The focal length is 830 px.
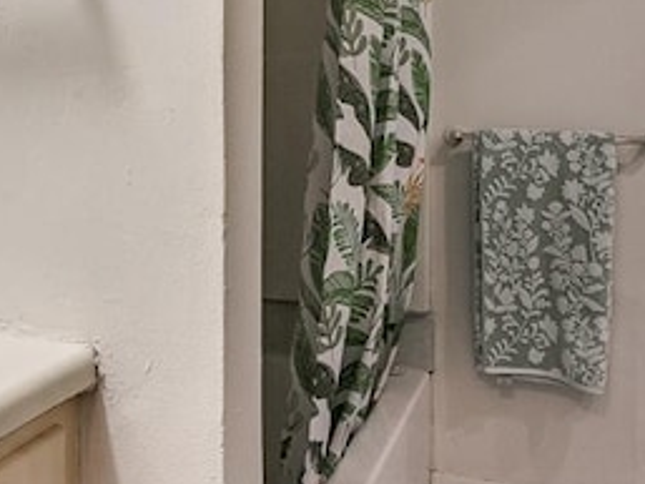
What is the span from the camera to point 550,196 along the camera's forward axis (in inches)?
87.2

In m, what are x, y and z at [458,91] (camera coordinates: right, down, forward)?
(0.37, -0.42, 2.31)

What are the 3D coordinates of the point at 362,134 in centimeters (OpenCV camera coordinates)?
(7, -20, 151)

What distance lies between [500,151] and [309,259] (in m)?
0.90

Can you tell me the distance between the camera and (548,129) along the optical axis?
7.42ft

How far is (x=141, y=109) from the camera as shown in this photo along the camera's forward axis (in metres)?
0.94

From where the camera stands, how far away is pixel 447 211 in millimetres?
2374

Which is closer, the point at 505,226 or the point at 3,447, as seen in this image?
the point at 3,447

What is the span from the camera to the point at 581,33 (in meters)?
2.20

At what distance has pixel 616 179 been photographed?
7.32 feet

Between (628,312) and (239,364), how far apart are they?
156 cm

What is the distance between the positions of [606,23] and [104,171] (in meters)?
1.64

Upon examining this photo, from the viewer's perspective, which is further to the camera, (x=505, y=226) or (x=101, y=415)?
(x=505, y=226)

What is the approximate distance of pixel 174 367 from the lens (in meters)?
0.97

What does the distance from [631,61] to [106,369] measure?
5.56ft

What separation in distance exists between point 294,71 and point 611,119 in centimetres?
85

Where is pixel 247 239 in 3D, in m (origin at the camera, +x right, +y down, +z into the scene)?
(-0.09, -0.01, 0.99)

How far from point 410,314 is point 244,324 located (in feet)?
4.44

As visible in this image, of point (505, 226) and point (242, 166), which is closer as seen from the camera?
point (242, 166)

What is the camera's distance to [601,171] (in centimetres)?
218

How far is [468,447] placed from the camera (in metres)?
2.44
